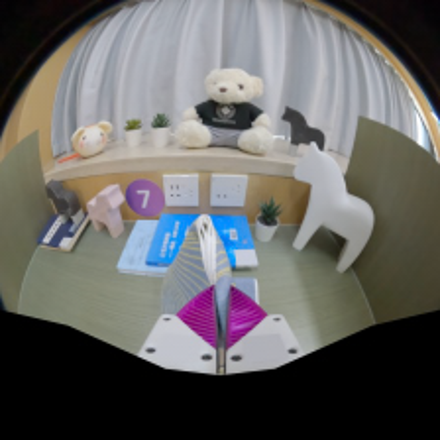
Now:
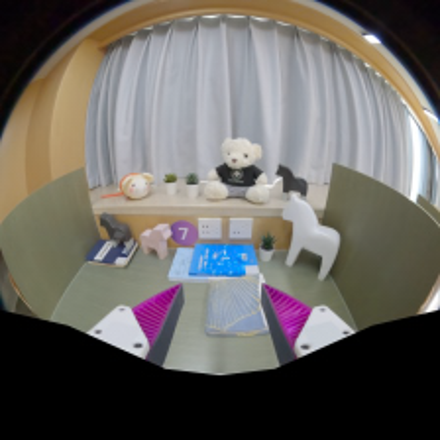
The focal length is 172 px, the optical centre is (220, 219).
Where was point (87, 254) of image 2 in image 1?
[38, 235]
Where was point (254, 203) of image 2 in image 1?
[250, 153]
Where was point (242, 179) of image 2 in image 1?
[234, 119]
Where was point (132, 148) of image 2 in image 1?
[98, 101]
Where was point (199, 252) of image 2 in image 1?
[165, 227]
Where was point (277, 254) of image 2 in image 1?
[282, 231]
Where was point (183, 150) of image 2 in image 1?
[158, 99]
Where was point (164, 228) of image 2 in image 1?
[110, 192]
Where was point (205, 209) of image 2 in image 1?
[174, 160]
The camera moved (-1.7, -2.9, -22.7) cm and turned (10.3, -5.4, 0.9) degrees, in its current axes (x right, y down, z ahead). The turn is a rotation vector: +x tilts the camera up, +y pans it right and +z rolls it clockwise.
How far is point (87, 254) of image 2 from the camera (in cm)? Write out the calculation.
In image 1: (38, 235)
Lens distortion: too large to triangulate
Depth ≈ 59.4 cm
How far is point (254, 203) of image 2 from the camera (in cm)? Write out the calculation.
In image 1: (250, 153)
Lens distortion: too large to triangulate
Depth ≈ 65.1 cm
